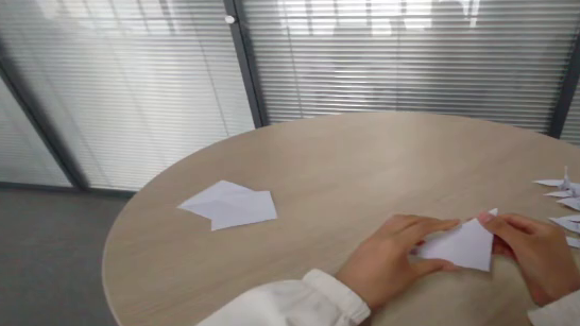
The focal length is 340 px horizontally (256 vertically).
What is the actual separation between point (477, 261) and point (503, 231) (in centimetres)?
4.8

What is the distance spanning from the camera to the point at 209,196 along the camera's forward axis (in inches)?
23.71

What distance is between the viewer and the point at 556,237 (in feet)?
0.91

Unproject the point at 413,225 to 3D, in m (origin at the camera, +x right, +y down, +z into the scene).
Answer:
(0.121, 0.082, 0.321)

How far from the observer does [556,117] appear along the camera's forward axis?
37.66 inches

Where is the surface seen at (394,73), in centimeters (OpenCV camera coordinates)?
(74.7, -86.4, 230.8)

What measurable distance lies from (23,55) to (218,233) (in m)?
1.76

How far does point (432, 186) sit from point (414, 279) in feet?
0.88

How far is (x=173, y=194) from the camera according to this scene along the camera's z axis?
0.62 meters

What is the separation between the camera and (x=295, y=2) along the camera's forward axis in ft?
24.97

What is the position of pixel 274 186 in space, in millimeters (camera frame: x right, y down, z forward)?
(-20, 51, 599)

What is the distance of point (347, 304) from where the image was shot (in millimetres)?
291

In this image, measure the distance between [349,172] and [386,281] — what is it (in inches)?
13.07

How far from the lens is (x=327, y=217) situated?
504 mm

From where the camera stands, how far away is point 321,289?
303mm

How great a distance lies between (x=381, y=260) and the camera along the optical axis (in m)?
0.30
